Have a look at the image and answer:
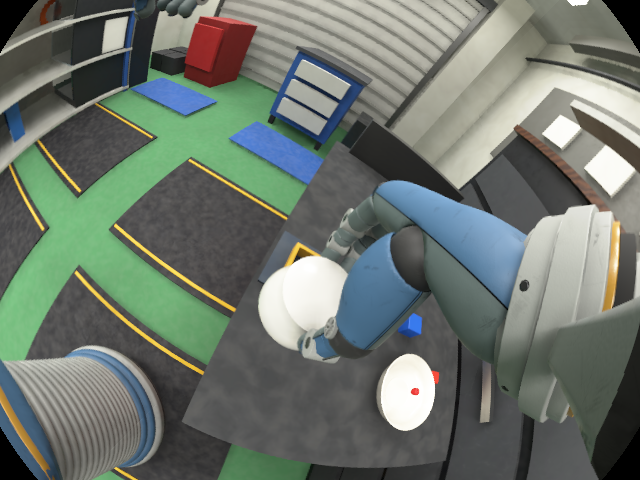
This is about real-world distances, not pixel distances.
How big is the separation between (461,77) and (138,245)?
361.2 centimetres

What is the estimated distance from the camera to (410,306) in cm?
11.3

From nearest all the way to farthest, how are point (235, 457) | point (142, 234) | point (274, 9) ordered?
point (235, 457), point (142, 234), point (274, 9)

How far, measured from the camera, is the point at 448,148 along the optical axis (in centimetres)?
297.6

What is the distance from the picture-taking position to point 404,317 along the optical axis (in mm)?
118

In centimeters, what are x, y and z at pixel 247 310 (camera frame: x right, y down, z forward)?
(-13.2, 12.8, 37.9)

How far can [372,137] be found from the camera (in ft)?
2.68

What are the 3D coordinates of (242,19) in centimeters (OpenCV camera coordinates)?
(-117.9, -335.4, 205.5)

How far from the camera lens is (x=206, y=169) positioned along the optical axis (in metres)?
1.54

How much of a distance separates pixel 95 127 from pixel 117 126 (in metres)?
0.27

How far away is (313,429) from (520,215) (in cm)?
96.9

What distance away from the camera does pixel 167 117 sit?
1.65 m

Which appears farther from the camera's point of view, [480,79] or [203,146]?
[480,79]

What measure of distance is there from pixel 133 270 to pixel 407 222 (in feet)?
4.61

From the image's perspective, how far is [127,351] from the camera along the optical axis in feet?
2.37

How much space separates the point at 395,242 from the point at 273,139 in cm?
235.4

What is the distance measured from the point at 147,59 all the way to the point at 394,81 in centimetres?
328.6

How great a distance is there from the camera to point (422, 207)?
0.12 meters

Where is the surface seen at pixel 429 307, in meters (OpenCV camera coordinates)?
(0.344, 0.212, 0.623)

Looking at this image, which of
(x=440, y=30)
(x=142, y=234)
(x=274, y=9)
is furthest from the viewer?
(x=274, y=9)

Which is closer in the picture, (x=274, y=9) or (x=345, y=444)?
(x=345, y=444)

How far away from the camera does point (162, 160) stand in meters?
1.40

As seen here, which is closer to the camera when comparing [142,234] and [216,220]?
[142,234]
